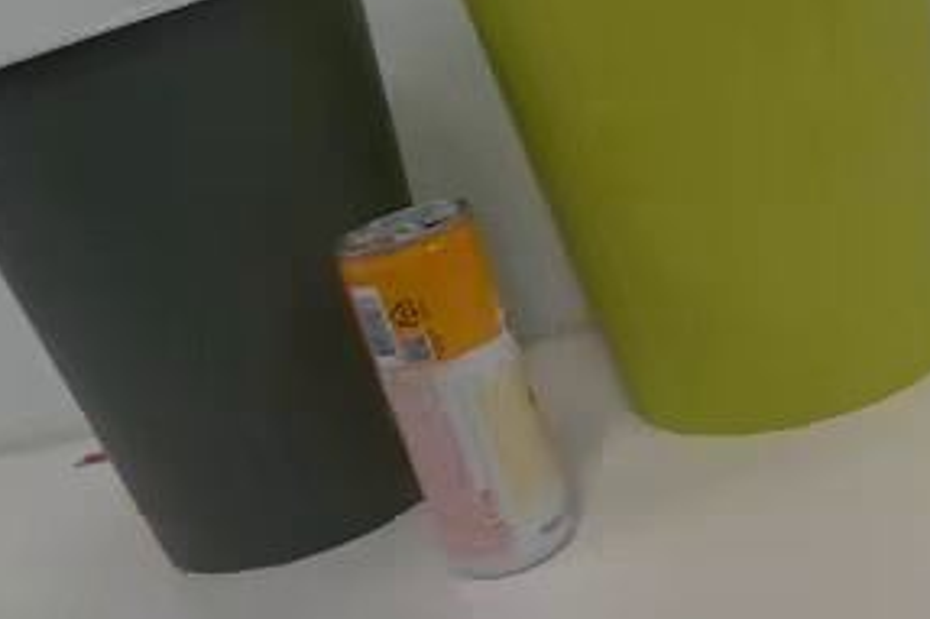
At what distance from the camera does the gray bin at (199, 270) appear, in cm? The camera is 48.9 cm from the gray bin at (199, 270).
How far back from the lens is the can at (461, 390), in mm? Roughly 447 mm.
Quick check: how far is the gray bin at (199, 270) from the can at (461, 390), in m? Somewhere around 0.122 m.
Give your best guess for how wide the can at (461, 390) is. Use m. It measures about 0.050 m.
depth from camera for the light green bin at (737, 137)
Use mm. It's about 465 mm away.
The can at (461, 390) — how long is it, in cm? Somewhere around 13.9 cm.
